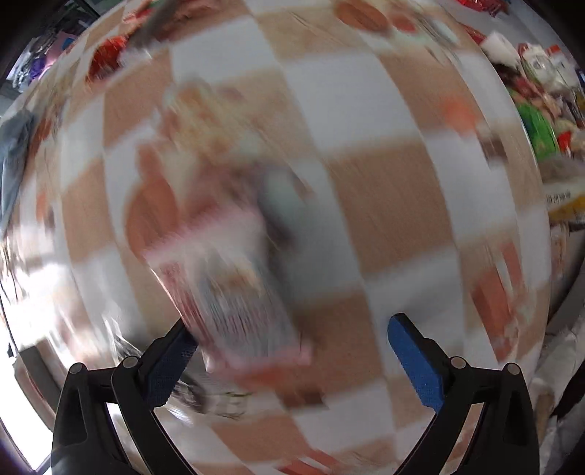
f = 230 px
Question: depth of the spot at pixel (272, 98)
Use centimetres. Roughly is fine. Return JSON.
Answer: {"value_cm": 10}

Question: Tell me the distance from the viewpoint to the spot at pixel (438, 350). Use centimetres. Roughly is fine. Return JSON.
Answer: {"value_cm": 7}

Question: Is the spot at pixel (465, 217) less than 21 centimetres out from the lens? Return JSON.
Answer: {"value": true}

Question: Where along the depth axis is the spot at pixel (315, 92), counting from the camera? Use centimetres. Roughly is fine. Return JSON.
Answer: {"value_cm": 10}

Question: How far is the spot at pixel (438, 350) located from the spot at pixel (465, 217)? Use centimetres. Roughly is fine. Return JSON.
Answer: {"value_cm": 8}

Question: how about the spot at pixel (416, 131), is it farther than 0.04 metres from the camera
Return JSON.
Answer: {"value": true}

